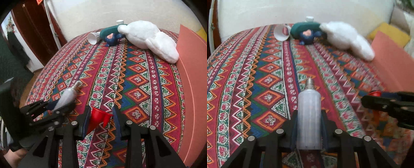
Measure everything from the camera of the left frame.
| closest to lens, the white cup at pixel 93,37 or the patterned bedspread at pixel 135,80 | The patterned bedspread |
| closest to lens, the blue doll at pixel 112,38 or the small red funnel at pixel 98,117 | The small red funnel |
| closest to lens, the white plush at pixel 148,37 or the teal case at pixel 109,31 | The white plush |
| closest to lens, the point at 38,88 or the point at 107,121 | The point at 107,121 |
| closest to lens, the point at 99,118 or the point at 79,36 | The point at 99,118 |
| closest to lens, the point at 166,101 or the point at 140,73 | The point at 166,101 |
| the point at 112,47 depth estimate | 0.284 m |
